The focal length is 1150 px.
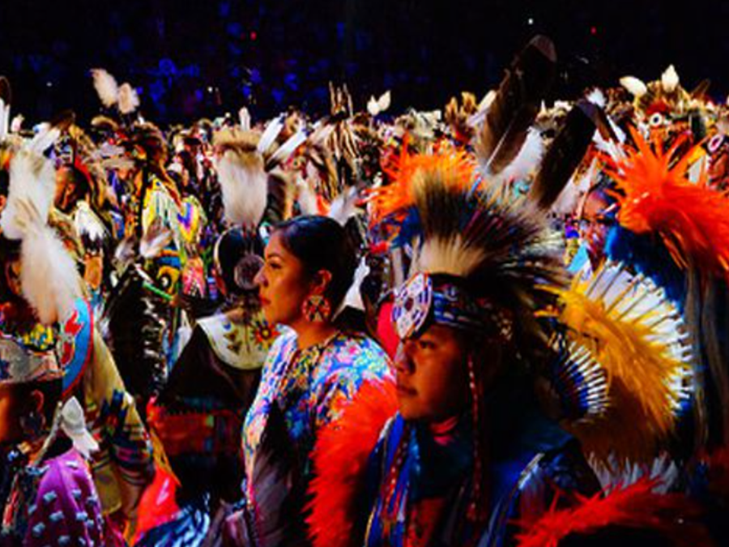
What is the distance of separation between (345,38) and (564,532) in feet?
78.3

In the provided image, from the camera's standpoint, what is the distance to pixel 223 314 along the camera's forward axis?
12.7ft

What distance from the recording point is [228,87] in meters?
20.5

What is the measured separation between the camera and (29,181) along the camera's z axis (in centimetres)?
374

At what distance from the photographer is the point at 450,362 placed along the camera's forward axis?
79.7 inches

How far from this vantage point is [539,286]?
202 centimetres

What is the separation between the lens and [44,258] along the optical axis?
11.7 feet

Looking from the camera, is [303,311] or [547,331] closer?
[547,331]

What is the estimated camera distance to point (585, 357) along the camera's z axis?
1.99 meters

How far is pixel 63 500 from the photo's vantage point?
301cm

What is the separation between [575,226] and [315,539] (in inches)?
117

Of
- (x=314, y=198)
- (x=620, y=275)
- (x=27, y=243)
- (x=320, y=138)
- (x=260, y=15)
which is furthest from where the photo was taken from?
(x=260, y=15)

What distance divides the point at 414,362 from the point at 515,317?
20 centimetres

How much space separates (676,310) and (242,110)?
263 inches

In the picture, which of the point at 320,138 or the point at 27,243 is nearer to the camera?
the point at 27,243

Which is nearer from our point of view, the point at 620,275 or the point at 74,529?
the point at 620,275

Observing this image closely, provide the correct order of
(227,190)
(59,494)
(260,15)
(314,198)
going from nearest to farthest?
(59,494)
(227,190)
(314,198)
(260,15)

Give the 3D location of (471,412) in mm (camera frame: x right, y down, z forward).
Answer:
(188, 244, 2031)

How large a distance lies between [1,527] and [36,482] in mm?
140

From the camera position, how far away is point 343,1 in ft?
83.3

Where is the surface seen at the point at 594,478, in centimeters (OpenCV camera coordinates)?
(38, 34, 190)

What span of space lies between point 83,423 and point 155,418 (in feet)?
0.75

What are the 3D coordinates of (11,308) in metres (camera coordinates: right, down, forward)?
(-1.04, 0.10, 3.46)
